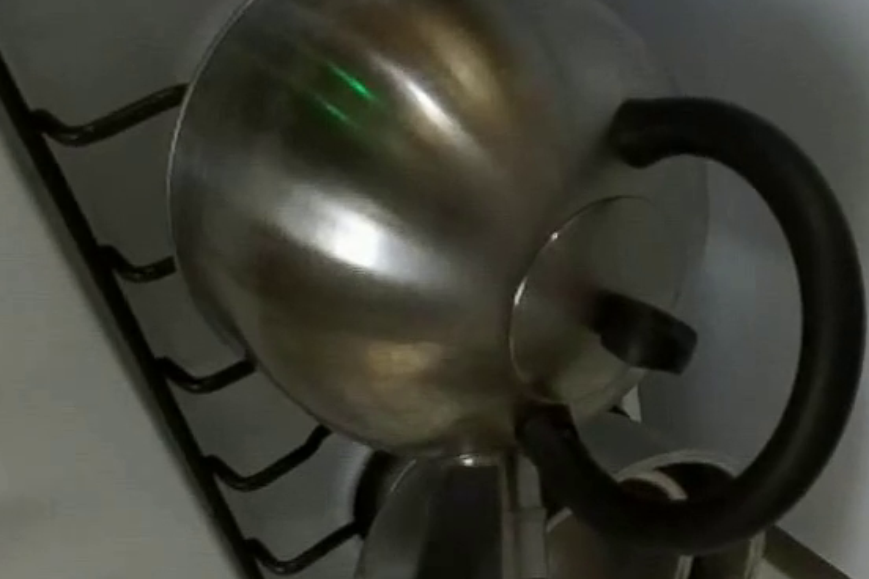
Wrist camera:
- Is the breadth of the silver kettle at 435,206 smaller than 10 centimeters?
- Nope.
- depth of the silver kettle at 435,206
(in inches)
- 14.3 inches.
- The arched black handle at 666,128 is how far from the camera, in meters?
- 0.369 meters.
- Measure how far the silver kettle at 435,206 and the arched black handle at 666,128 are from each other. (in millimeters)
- 78 millimeters.
